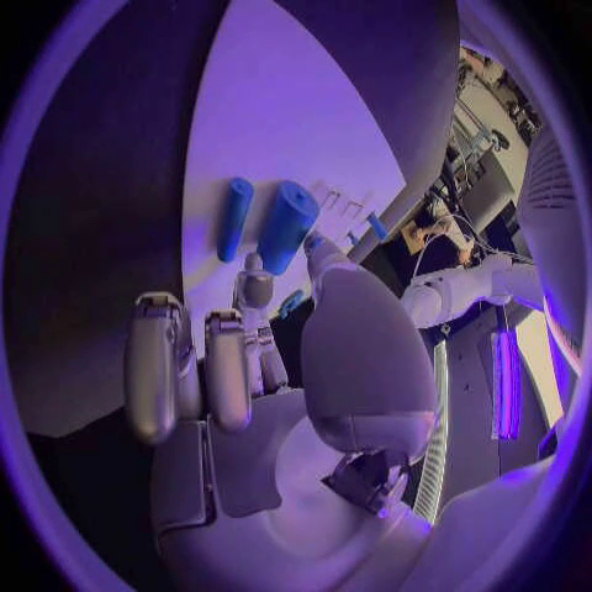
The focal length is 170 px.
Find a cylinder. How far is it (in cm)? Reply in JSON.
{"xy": [295, 210], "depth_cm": 10.2}
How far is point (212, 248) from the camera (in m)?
0.118
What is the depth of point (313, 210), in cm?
11.0
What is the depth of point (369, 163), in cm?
15.3
